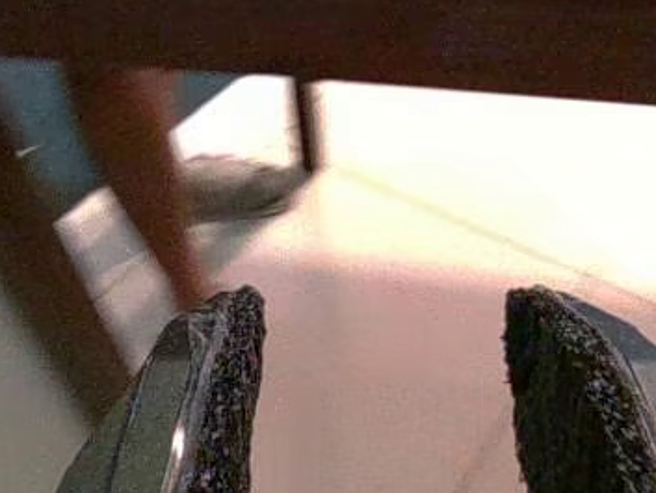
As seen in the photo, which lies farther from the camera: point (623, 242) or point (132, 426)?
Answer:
Point (623, 242) is further.
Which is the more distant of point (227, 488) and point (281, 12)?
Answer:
Point (281, 12) lies farther out.
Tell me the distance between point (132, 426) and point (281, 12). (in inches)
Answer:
Somewhere around 9.3in.
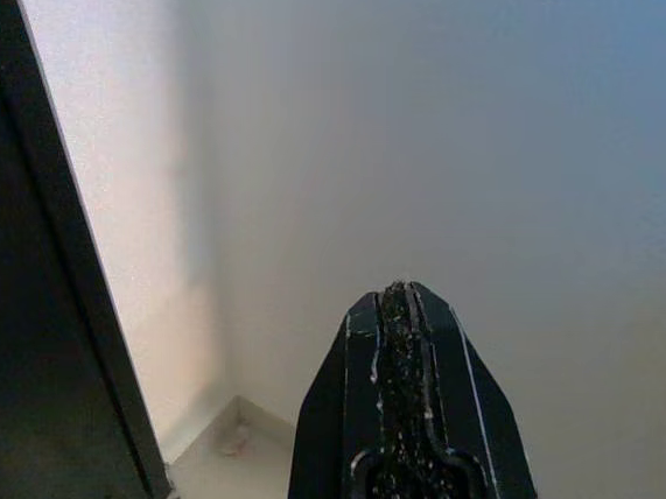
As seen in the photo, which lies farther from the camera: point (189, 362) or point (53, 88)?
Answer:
Point (189, 362) is further.
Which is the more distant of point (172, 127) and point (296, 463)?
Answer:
Point (172, 127) lies farther out.
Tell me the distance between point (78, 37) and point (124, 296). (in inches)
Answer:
Somewhere around 13.0in.
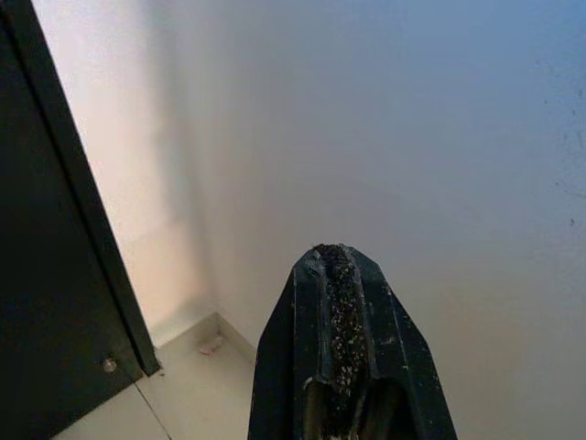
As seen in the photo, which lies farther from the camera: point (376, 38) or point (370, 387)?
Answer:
Point (376, 38) is further.
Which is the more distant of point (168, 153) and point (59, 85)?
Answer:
Point (168, 153) lies farther out.
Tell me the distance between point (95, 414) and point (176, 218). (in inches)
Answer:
Somewhere around 20.3in.
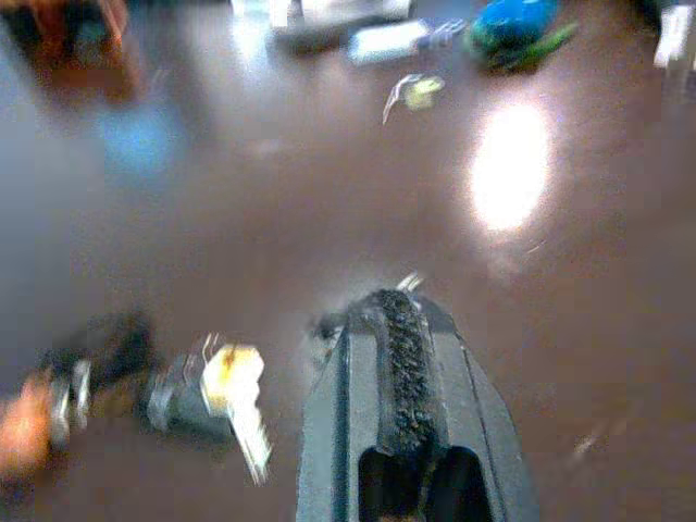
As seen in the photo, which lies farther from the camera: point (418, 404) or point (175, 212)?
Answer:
Point (175, 212) is further.
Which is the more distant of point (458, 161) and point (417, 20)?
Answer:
Point (417, 20) lies farther out.
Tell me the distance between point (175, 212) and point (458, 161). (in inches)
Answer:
Somewhere around 7.0in.
